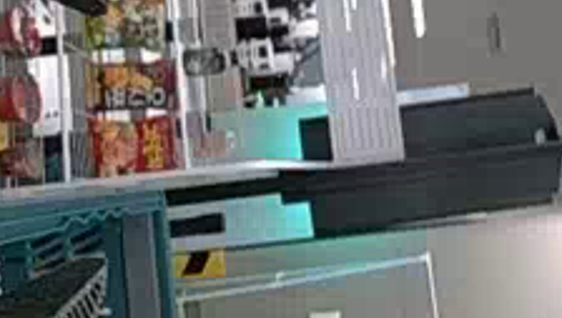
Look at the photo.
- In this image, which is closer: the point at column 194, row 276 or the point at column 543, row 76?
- the point at column 194, row 276
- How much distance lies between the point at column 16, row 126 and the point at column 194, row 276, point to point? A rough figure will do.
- 3ft
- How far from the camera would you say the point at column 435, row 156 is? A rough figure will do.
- 5ft
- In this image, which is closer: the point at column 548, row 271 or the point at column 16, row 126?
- the point at column 16, row 126
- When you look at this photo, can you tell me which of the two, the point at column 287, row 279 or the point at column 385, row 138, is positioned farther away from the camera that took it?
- the point at column 287, row 279
